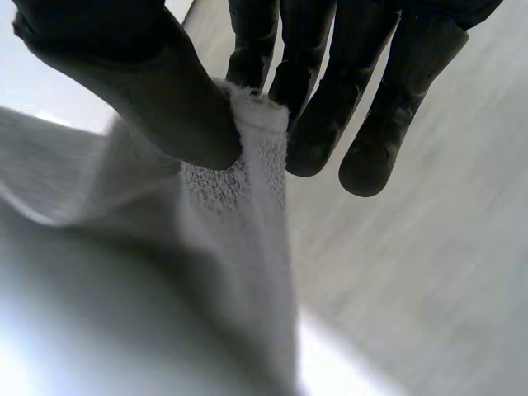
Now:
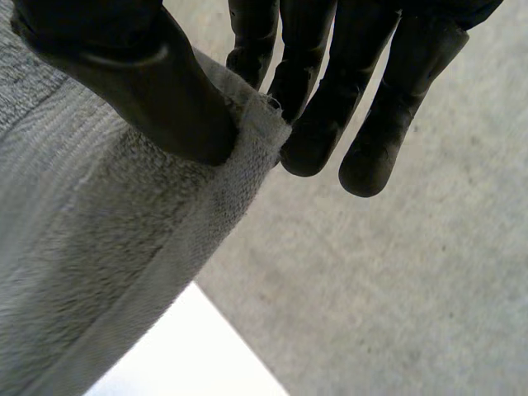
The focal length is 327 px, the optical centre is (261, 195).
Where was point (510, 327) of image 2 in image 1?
out of view
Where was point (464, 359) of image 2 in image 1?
out of view
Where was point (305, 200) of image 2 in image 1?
[465, 230]
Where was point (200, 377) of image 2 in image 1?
out of view
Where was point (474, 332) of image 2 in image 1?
out of view
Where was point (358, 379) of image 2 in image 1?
out of view
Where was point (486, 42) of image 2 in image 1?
out of view
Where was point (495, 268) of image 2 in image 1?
out of view
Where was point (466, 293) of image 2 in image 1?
out of view
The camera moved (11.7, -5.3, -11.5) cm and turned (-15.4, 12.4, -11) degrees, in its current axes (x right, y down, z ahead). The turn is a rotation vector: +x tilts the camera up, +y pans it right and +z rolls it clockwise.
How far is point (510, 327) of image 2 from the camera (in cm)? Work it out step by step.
Match in image 1: out of view, so can't triangulate
Depth by eye ≈ 61.7 cm
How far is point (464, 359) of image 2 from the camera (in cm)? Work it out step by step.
Match in image 1: out of view, so can't triangulate
Depth by eye ≈ 64.0 cm
